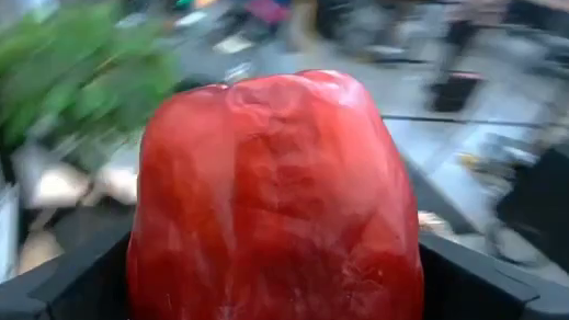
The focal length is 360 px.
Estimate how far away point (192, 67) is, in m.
1.027
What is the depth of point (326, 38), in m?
4.880
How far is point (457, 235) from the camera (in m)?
2.111
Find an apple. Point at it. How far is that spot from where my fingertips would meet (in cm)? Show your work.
Where the fingertips would meet: at (266, 227), depth: about 10.9 cm
Apple: at (276, 220), depth: about 6.9 cm
Forward = object depth - fingertip depth = 6.9 - 10.9 = -4.0 cm
Right of the fingertips: about -0.2 cm
Down from the fingertips: about -0.8 cm
Straight-line distance = sqrt(forward^2 + right^2 + down^2) = sqrt((-4.0)^2 + (-0.2)^2 + (-0.8)^2) = 4.1 cm
